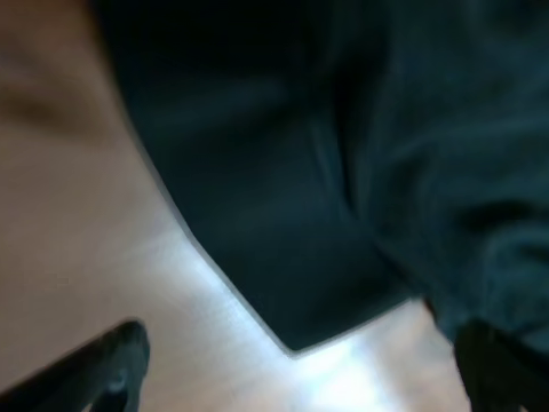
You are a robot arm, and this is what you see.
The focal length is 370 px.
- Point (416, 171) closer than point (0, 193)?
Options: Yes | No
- No
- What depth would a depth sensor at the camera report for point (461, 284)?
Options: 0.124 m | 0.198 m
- 0.198 m
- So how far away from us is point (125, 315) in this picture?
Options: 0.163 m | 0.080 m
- 0.163 m
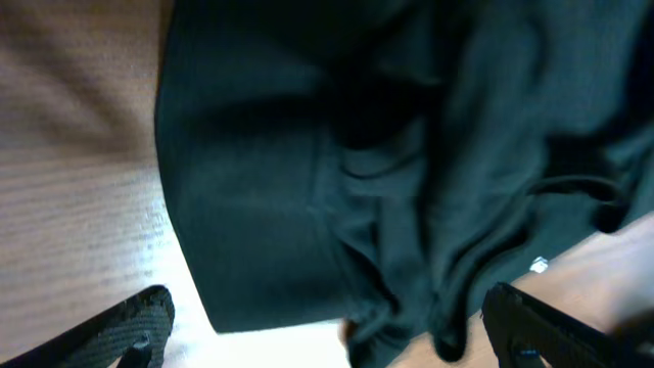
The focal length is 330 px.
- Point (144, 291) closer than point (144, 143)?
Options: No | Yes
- Yes
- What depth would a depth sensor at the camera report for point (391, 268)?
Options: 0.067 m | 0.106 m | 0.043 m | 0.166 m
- 0.166 m
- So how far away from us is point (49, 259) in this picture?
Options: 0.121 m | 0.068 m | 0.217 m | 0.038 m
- 0.121 m
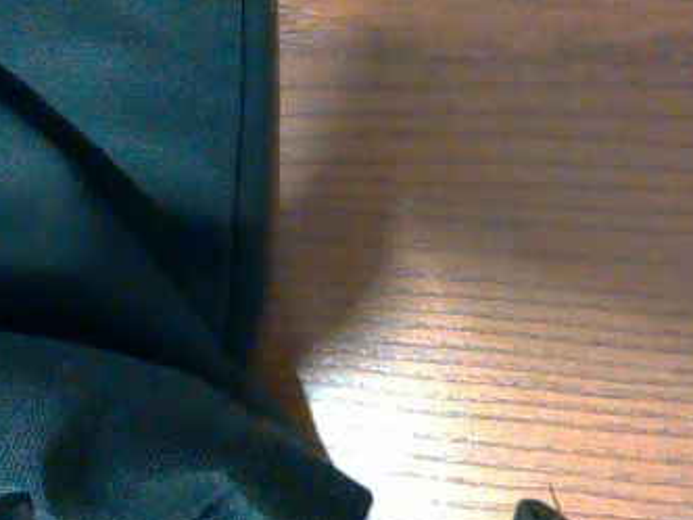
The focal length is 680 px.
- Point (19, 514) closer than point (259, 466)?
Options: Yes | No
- Yes
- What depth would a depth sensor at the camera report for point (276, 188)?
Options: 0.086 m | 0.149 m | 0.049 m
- 0.149 m
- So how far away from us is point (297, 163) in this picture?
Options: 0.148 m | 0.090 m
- 0.148 m
